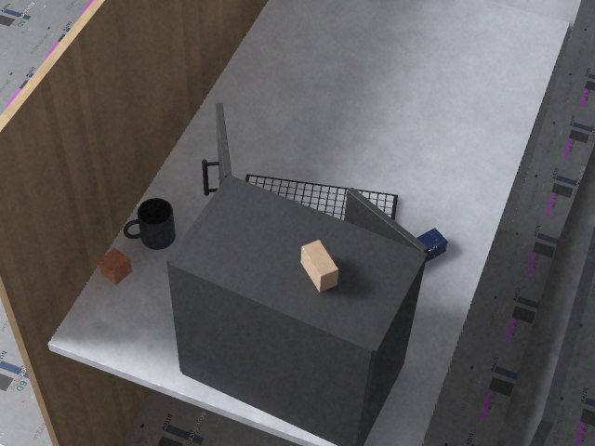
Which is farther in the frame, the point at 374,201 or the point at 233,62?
the point at 233,62

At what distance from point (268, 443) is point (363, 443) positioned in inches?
42.04

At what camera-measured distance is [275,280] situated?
1.794 meters

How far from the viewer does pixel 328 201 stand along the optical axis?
7.816ft

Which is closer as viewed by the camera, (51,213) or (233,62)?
(51,213)

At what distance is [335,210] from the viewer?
236.6 cm

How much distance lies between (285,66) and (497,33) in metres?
0.587

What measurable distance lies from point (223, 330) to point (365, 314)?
0.952ft

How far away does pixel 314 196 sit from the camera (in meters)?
2.390

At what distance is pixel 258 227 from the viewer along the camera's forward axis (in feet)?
6.117

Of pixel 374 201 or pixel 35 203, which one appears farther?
pixel 374 201

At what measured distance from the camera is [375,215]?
1.896m

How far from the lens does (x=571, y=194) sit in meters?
3.654

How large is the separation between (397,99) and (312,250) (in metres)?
0.940

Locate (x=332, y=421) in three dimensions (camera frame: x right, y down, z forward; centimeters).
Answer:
(6.6, 37.6, 195.8)

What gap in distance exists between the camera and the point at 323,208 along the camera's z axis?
2368mm

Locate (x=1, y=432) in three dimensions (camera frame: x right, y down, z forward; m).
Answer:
(-0.868, 0.615, 3.030)
